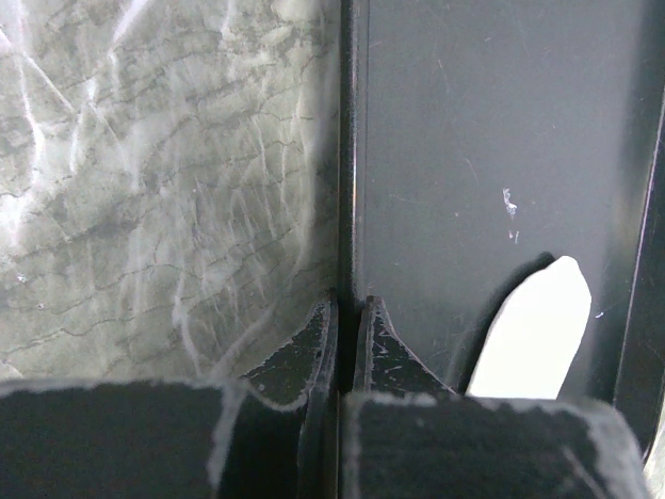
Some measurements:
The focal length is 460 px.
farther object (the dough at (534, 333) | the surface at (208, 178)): The dough at (534, 333)
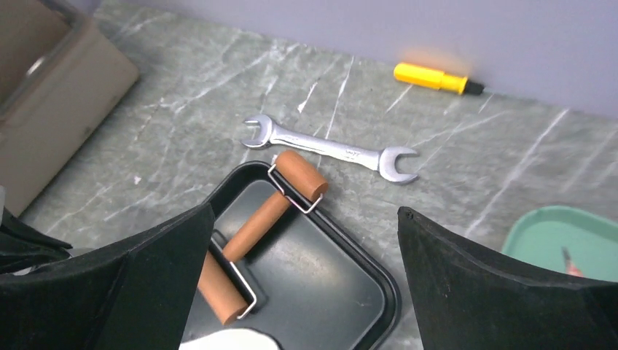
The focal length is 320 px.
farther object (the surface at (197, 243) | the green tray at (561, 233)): The green tray at (561, 233)
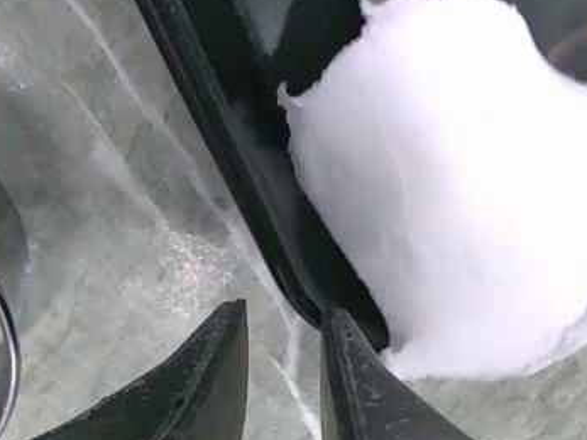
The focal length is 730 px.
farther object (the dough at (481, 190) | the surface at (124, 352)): The surface at (124, 352)
